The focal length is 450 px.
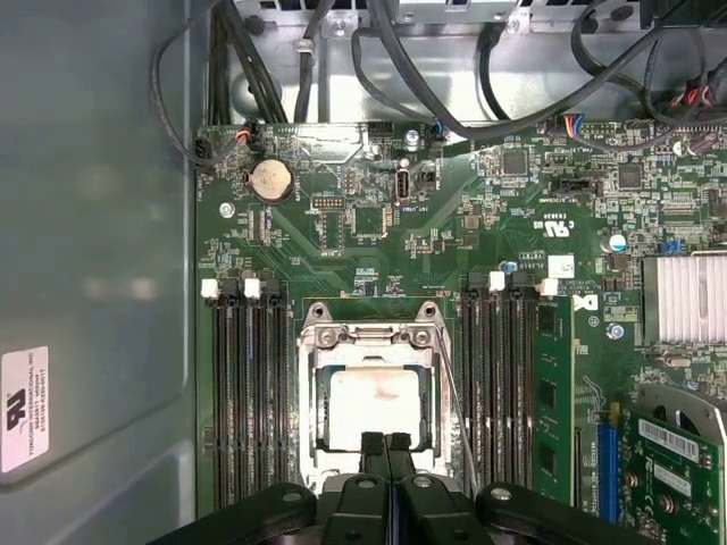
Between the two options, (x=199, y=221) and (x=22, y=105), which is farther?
(x=199, y=221)

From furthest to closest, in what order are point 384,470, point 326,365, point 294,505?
point 326,365
point 384,470
point 294,505

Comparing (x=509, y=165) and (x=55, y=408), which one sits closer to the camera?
(x=55, y=408)

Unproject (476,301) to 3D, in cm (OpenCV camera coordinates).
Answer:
(5.7, 1.2, 22.1)

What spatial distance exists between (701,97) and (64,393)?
0.293 metres

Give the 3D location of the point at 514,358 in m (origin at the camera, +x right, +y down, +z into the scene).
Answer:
(0.075, 0.040, 0.222)

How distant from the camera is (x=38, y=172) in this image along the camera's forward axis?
11.9 centimetres

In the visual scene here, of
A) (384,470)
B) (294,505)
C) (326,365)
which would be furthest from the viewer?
(326,365)

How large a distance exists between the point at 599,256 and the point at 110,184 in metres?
0.220

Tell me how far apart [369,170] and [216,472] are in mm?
170

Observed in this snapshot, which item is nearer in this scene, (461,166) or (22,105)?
(22,105)

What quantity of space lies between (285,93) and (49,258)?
161 millimetres

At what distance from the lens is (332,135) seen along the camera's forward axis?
22.9 cm

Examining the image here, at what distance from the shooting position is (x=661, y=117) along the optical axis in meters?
0.214

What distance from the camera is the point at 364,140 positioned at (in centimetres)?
22.9

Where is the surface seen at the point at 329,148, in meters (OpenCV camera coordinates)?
(-0.016, -0.066, 0.229)

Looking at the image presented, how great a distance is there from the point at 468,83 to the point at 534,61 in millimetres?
38

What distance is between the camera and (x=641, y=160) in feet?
0.740

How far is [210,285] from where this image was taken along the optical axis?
0.210 meters

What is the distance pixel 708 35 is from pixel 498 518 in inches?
9.90

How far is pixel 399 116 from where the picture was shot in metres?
0.241

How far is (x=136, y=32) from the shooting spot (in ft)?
0.577

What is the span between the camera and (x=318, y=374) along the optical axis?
0.224m
